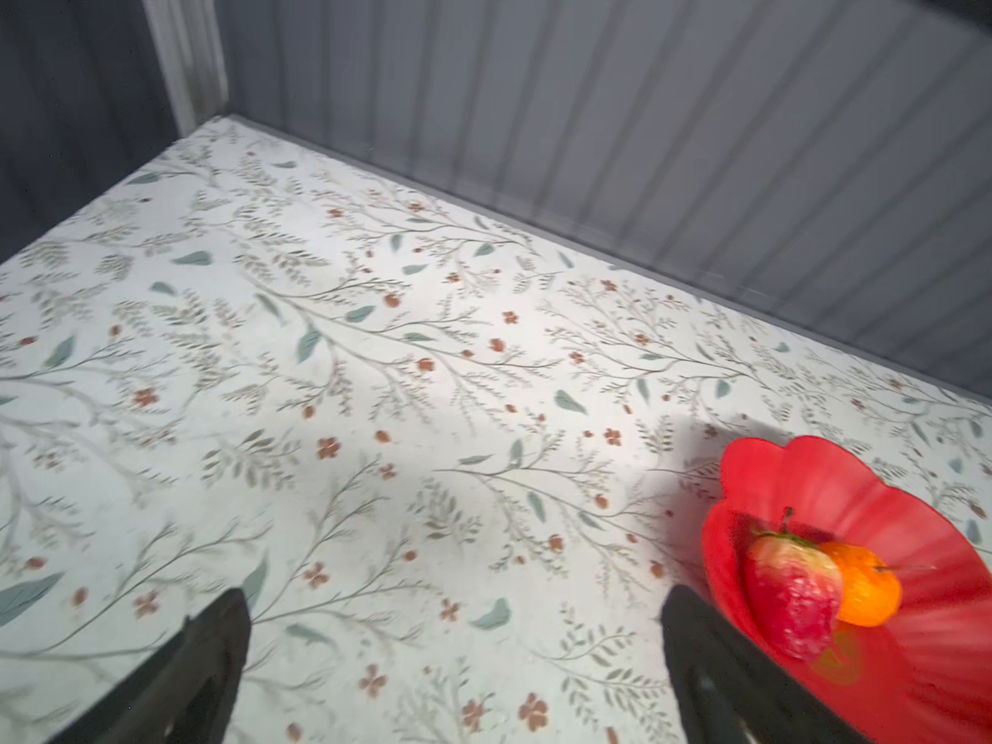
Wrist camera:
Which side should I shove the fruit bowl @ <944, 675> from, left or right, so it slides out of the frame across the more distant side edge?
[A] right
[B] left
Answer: [A] right
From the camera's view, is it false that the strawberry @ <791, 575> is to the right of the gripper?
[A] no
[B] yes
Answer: [A] no
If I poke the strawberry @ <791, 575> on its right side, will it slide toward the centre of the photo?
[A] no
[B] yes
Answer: [B] yes
